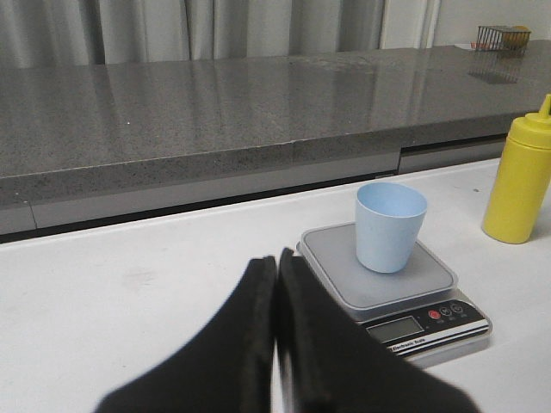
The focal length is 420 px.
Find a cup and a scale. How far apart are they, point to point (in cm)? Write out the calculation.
Cup: at (381, 234), depth ≈ 44.1 cm
Scale: at (414, 309), depth ≈ 44.8 cm
Difference in the image plane ≈ 8.7 cm
Depth difference = 44.8 − 44.1 = 0.7 cm
Straight-line distance = √(difference in the image plane² + depth difference²) = √(8.7² + 0.7²) = 8.7 cm
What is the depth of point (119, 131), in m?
0.682
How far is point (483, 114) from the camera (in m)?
0.780
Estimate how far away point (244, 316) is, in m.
0.087
